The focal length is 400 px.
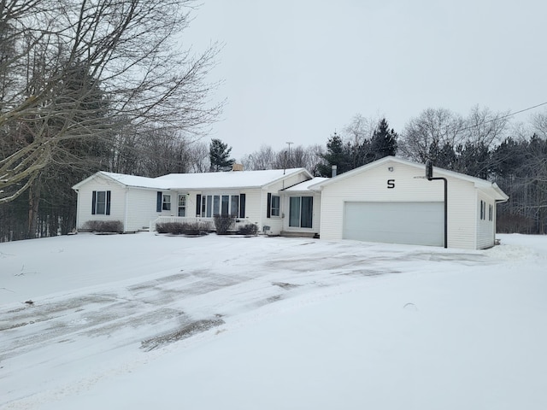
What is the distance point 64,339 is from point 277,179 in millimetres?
17558

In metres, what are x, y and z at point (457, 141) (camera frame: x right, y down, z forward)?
(19.43, -6.72, 41.69)

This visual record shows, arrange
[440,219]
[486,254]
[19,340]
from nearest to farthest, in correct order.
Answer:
[19,340] → [486,254] → [440,219]

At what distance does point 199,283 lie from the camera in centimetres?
886

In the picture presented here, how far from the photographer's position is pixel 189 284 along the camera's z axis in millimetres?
8797

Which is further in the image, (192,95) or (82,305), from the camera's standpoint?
(192,95)

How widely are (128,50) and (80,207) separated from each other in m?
19.7

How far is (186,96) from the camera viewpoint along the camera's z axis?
8.30 meters

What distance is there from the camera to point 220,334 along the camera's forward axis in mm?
5160

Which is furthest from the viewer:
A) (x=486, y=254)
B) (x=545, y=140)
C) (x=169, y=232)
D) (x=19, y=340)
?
(x=545, y=140)

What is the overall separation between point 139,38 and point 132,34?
155mm

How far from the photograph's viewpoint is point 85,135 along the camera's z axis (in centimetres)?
799

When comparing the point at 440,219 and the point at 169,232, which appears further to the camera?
the point at 169,232

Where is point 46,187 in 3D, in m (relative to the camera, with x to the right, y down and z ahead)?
(-15.05, -1.16, 26.22)

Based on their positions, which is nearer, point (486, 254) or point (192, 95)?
point (192, 95)

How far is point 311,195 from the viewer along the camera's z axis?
73.4 ft

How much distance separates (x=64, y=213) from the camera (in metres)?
29.0

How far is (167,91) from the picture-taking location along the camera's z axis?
8.14 m

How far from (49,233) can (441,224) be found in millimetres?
26621

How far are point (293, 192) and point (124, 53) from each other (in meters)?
15.5

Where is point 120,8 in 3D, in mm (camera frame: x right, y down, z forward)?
(-2776, -3569, 7191)

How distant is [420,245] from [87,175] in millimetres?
21581

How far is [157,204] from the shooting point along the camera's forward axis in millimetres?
24516
